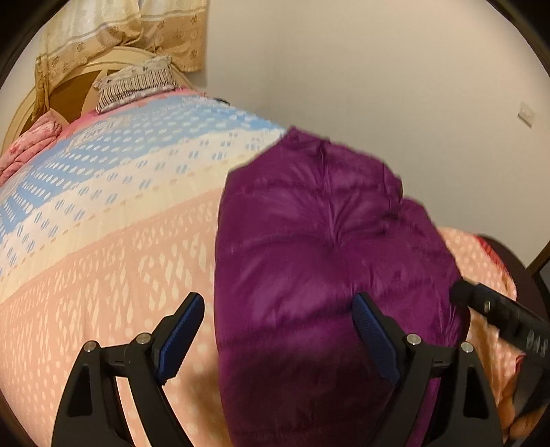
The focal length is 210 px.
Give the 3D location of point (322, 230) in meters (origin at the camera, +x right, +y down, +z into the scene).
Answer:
(0.032, -0.004, 0.148)

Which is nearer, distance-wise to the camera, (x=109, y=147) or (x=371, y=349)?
(x=371, y=349)

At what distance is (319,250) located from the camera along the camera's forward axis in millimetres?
133

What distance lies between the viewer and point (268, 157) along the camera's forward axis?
18.9cm

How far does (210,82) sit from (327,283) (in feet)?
6.481

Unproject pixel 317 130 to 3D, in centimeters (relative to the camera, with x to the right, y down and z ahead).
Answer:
(28.9, -76.0, 136.9)

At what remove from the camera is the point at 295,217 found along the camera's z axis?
0.486 ft

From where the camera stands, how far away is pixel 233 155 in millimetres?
364

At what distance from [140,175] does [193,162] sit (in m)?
0.102

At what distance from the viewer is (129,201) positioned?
0.265 metres

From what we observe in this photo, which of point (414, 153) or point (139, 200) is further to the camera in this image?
point (414, 153)

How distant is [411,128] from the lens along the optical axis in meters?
0.806

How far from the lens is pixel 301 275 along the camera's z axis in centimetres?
11.8

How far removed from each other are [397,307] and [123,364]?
14.3 cm

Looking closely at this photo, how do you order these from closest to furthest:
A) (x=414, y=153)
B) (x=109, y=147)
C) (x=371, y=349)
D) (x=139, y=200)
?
1. (x=371, y=349)
2. (x=139, y=200)
3. (x=109, y=147)
4. (x=414, y=153)

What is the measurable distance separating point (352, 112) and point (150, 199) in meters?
1.233

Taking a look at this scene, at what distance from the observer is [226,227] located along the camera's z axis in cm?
15.4

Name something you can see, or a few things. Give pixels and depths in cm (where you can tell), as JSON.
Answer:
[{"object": "purple puffer jacket", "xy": [327, 248], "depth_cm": 13.7}, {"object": "bedspread", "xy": [113, 261], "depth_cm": 20.9}, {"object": "plain wall", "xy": [378, 69], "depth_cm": 77.0}, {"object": "striped pillow", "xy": [137, 86], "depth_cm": 88.1}, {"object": "rounded wooden headboard", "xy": [65, 92]}, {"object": "beige patterned curtain", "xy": [130, 31]}]
